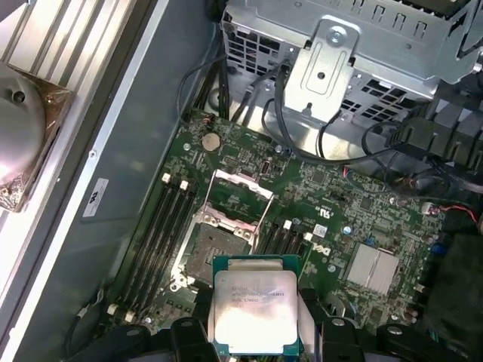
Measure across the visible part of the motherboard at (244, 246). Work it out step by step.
Physical span ≈ 30.9 cm
Edges: (145, 207), (417, 315)
Span in the image = √((417 − 145)² + (315 − 207)²) = 293 px
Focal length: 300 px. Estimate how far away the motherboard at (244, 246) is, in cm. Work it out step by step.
Distance = focal length × physical span / span in the image = 300 × 30.9 / 293 = 31.6 cm
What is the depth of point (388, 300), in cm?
31.6
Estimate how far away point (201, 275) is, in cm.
31.8
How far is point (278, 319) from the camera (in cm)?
15.2
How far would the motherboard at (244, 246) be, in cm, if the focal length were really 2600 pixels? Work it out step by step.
Distance = focal length × physical span / span in the image = 2600 × 30.9 / 293 = 274.2 cm
